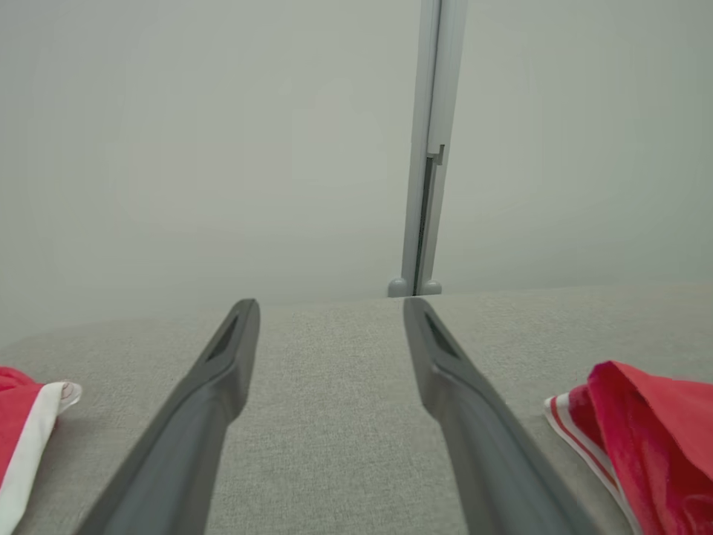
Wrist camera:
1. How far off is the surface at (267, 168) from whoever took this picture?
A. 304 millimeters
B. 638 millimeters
B
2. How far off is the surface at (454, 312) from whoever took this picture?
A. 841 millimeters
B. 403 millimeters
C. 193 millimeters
B
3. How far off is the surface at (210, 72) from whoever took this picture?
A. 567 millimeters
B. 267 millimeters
A
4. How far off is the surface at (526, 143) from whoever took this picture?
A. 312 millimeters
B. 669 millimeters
B
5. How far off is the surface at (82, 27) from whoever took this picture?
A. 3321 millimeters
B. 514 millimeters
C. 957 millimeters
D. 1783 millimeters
B
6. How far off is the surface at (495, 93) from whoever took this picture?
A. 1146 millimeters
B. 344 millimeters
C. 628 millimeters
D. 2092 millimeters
C
